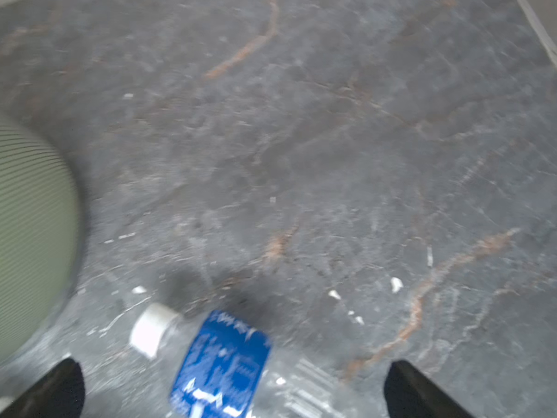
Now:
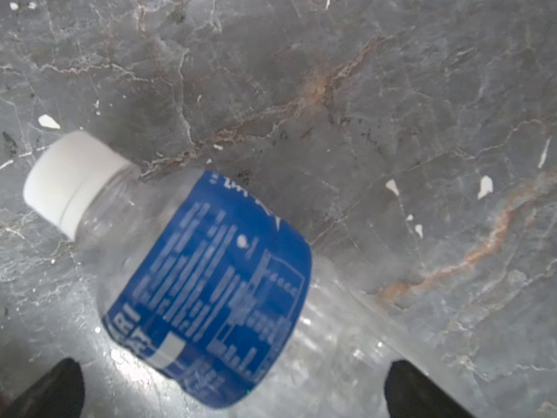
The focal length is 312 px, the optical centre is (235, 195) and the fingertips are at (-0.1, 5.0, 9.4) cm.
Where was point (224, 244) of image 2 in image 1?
[214, 354]
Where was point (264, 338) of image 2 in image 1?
[237, 401]
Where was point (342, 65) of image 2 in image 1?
[287, 230]
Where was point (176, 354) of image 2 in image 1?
[200, 415]
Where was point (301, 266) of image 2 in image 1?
[259, 359]
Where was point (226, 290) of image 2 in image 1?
[216, 378]
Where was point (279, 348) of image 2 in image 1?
[247, 406]
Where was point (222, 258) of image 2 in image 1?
[214, 362]
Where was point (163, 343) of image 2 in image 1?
[193, 410]
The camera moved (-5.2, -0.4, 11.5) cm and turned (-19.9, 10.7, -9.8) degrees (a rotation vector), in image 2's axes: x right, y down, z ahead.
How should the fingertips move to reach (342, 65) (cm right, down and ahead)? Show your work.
Match in image 1: (287, 230)
Lens distortion: small
Without the rotation = (287, 230) rotated by (19.9, -10.7, 9.8) degrees = (231, 124)
Shift in x = 231 − 342 = -111 px
Pixels from centre = 231 − 235 = -4 px
Depth = (focal length × move right − pixels from centre × move ahead) / shift = (312 × (-5.2) − (-4) × 11.5) / (-111) = (-1622.4 − (-46)) / (-111) = -1576.4 / (-111) = 14.2 cm
Right of the camera ≈ 4.9 cm
Down from the camera ≈ -5.5 cm
From the fingertips = (right, down, depth) − fingertips = (4.9, -5.5, 14.2) − (-0.1, 5.0, 9.4) = (5.0, -10.5, 4.8) cm
Would the fingertips close on that exact spot? no
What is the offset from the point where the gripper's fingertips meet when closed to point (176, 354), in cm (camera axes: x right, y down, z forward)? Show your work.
Match in image 1: (200, 415)
Lens distortion: small, but non-square pixels can throw off triangulation
Depth by eye ≈ 8.9 cm
Right of the camera ≈ -1.6 cm
Down from the camera ≈ 4.2 cm
From the fingertips = (right, down, depth) − fingertips = (-1.6, 4.2, 8.9) − (-0.1, 5.0, 9.4) = (-1.5, -0.8, -0.5) cm
Would the fingertips close on that exact spot? yes
